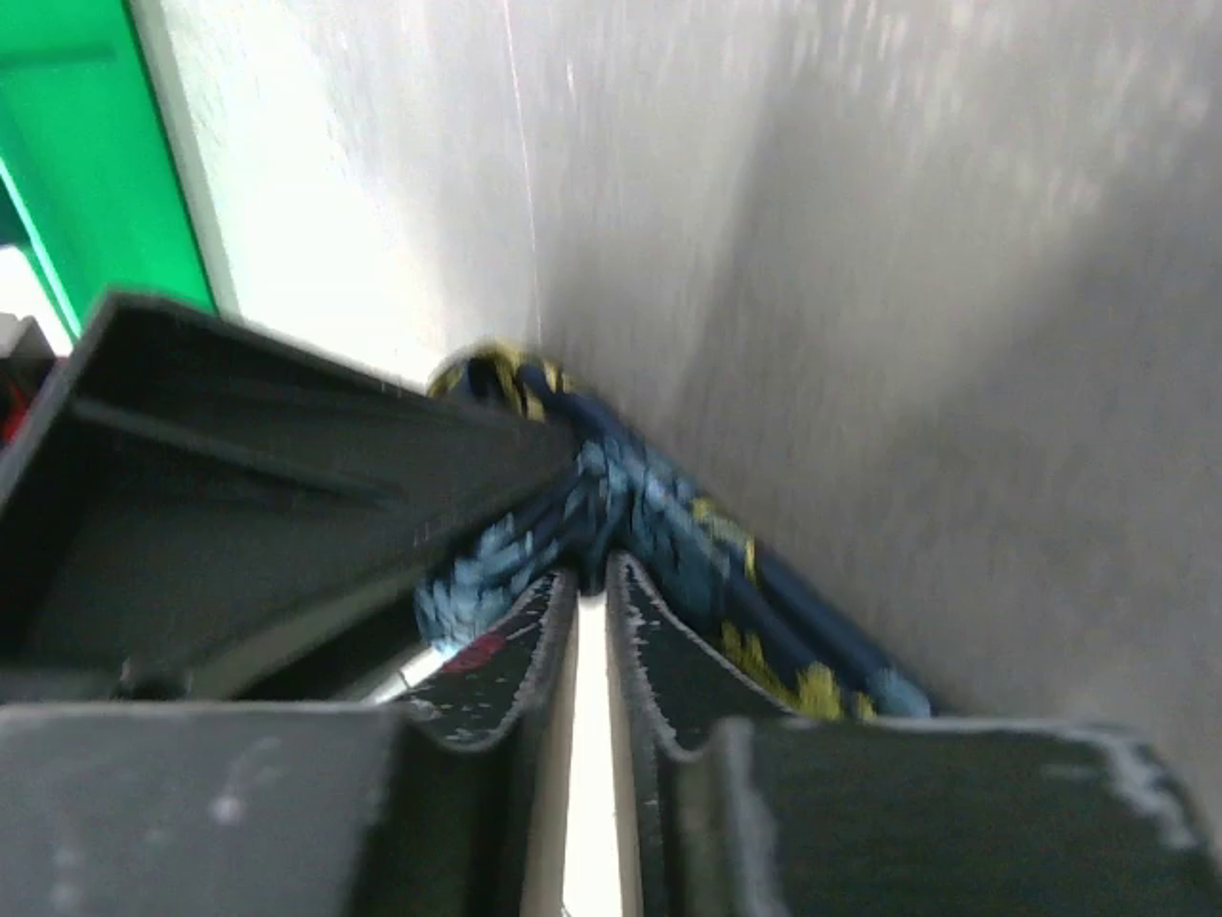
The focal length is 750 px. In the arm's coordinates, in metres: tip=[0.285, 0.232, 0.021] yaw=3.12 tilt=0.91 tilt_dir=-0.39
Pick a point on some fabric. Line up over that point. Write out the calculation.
Fabric: pixel (625, 497)
Where the gripper would land: (629, 546)
Offset right in the image ≈ 0.009 m
Offset up in the image ≈ 0.021 m
Image right, in the arm's axes = (cos(yaw), sin(yaw)) = (cos(3.12), sin(3.12)) = (-1.000, 0.022)
Image up, in the arm's axes = (-sin(yaw), cos(yaw)) = (-0.022, -1.000)
Move = offset right · image right + offset up · image up = 0.009 · (-1.000, 0.022) + 0.021 · (-0.022, -1.000) = (-0.009, -0.021) m
New position = tip + move = (0.285, 0.232) + (-0.009, -0.021) = (0.276, 0.211) m
Length of the move = √((-0.009)² + (-0.021)²) = 0.023 m
Lined up to begin with (within 0.02 m)? 0.023 ≥ 0.02, so no
